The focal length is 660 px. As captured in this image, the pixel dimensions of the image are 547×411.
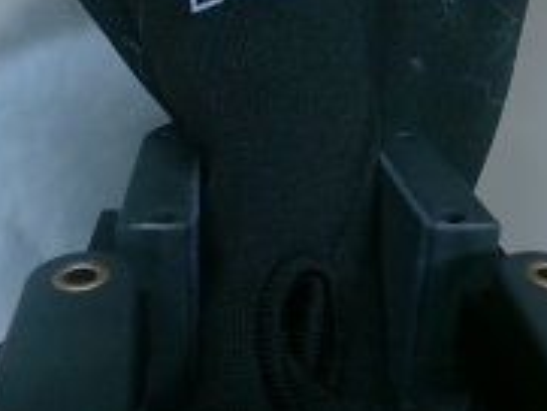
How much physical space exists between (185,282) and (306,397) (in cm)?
2.2

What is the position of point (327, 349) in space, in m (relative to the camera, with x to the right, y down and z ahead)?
(0.007, 0.019, 0.090)

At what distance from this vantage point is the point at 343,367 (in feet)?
0.299

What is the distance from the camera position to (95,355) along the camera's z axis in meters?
0.063

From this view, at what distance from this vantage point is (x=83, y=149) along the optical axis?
25.0 centimetres

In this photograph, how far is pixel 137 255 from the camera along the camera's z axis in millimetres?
81

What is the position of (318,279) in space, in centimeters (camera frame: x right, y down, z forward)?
(0.6, 1.0, 9.1)

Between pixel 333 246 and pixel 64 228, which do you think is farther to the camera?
pixel 64 228

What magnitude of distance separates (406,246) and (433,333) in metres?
0.012

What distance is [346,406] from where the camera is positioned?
0.089 metres

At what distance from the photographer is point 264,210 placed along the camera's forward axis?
0.093m

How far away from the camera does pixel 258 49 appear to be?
3.91 inches

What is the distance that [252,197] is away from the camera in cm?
9.4

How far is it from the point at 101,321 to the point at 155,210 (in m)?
0.020

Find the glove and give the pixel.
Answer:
(306, 52)

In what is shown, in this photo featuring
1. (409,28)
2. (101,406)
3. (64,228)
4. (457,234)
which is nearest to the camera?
(101,406)

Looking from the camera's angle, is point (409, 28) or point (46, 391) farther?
point (409, 28)

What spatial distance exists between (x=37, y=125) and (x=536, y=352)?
223 mm
